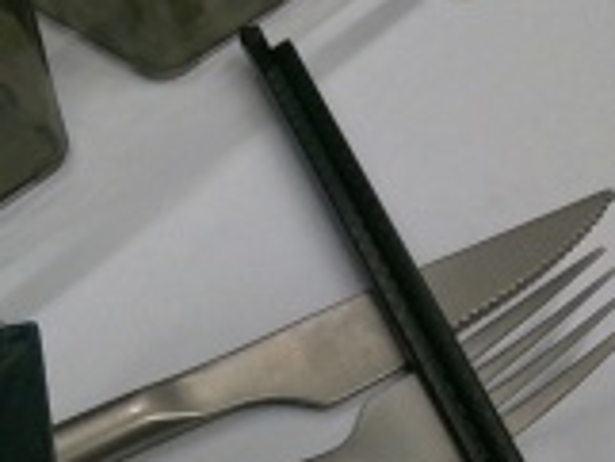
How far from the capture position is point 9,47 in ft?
0.619

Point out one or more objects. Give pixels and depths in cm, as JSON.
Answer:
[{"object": "knife", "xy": [318, 353], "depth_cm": 18.2}]

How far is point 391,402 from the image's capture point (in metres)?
0.174

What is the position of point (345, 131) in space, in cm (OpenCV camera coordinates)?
(1.1, -2.7, 22.9)

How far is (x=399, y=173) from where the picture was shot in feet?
0.718

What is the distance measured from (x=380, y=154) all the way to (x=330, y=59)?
1.63 inches

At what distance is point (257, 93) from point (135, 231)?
0.058 m

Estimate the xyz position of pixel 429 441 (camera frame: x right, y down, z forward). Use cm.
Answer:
(2.5, 4.4, 16.8)

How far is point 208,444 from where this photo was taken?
16.8 centimetres

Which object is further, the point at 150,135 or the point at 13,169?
the point at 150,135

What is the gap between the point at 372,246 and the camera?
19.3 centimetres

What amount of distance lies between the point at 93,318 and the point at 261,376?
0.041 m

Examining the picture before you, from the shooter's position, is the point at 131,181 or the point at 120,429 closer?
the point at 120,429

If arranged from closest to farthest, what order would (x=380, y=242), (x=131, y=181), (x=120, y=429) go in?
1. (x=120, y=429)
2. (x=380, y=242)
3. (x=131, y=181)

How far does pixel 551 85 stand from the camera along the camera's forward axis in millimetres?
243

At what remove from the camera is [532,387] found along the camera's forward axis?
6.97 inches

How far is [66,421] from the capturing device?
17.0cm

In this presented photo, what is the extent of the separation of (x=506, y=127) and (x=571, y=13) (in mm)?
62
